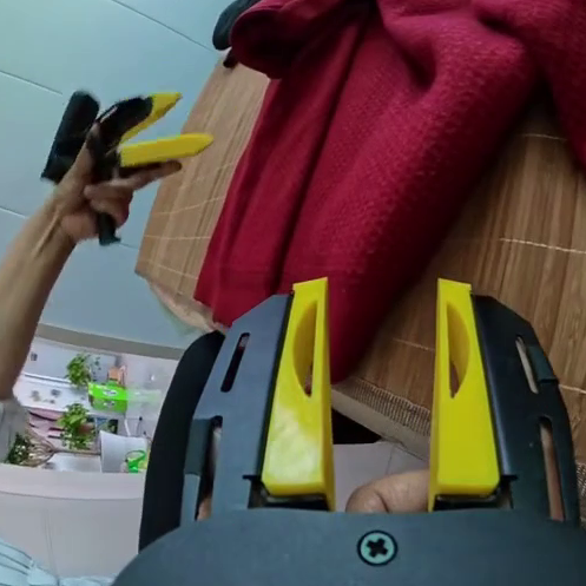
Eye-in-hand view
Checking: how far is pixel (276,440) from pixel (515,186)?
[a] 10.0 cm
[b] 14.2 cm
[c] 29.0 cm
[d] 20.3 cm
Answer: d
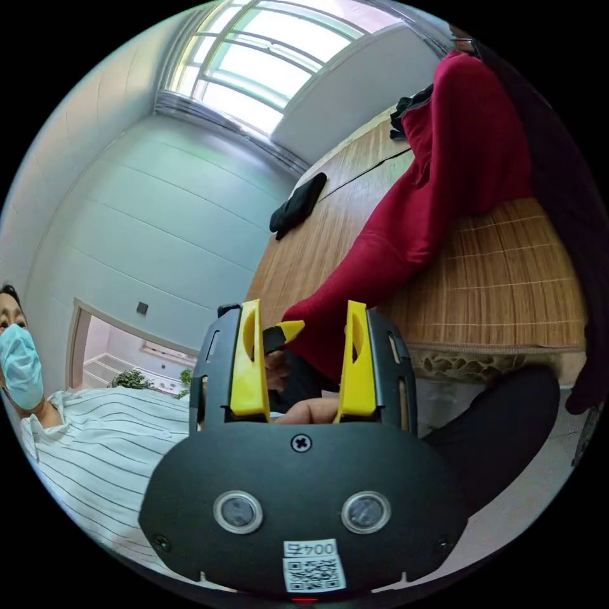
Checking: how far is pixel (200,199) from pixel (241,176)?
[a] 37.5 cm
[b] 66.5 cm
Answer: b
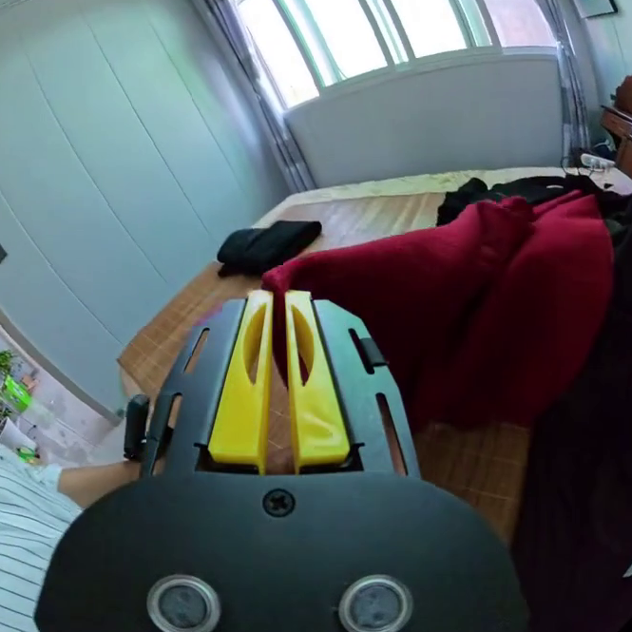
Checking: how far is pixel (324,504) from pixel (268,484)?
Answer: 1.2 cm
